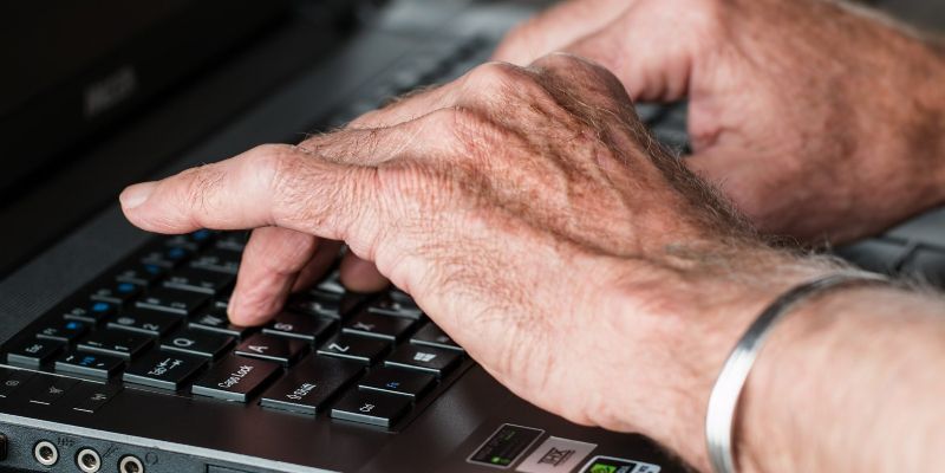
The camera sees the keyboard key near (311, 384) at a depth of 54.6 centimeters.
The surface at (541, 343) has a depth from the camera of 52.1 centimeters.
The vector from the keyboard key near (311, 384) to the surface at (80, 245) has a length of 11.7 centimeters.
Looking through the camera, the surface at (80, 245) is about 62.8 centimeters away.
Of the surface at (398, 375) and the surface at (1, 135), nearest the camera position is the surface at (398, 375).
